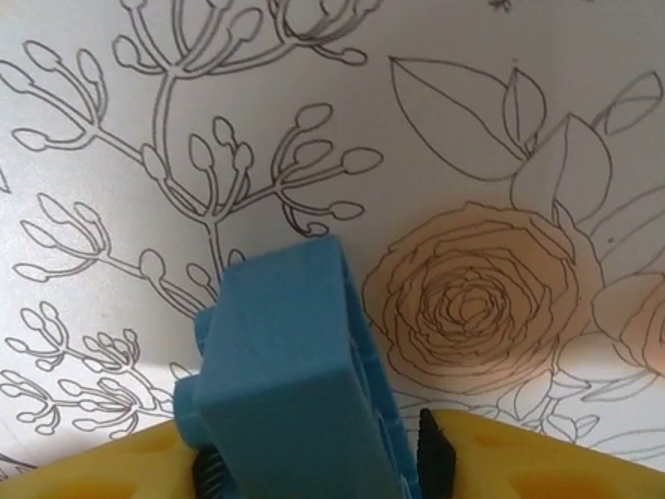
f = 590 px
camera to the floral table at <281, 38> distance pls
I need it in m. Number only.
0.078
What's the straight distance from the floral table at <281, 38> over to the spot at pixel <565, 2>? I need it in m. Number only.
0.039
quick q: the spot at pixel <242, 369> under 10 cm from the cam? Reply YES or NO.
YES
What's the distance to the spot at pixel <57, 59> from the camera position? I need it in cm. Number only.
7.8
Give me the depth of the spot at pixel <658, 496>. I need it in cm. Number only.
6.6
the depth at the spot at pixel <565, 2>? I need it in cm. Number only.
7.7
